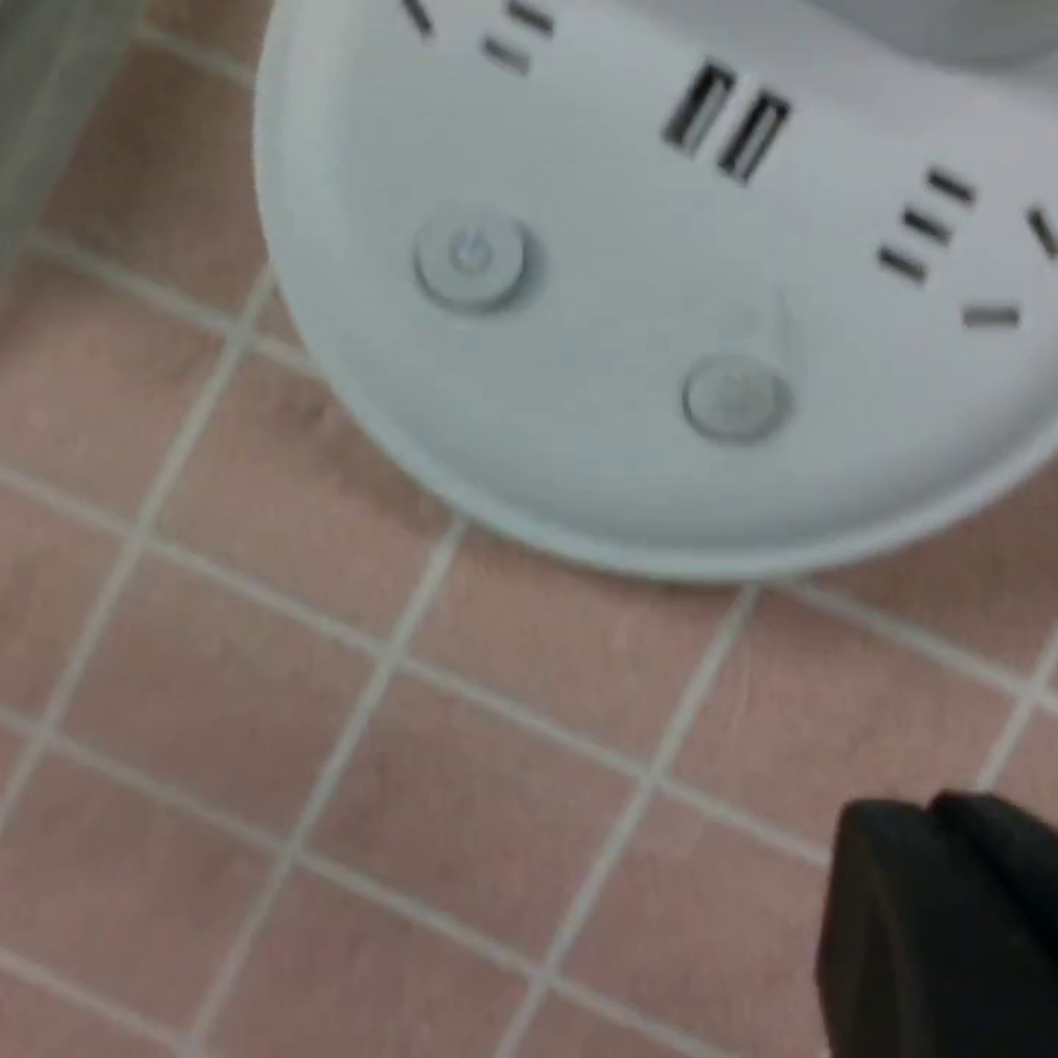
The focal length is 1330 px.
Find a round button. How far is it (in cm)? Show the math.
Pixel: (473, 244)
Edge pixels: (415, 259), (525, 259)
Apparent size = 525 − 415 = 110 px
Physical size ≈ 1.5 cm
Depth = focal length × physical size / apparent size = 1330 × 1.5 / 110 = 18.1 cm
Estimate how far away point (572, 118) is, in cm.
18.4
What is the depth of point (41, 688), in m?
0.224
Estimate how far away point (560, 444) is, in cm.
18.7
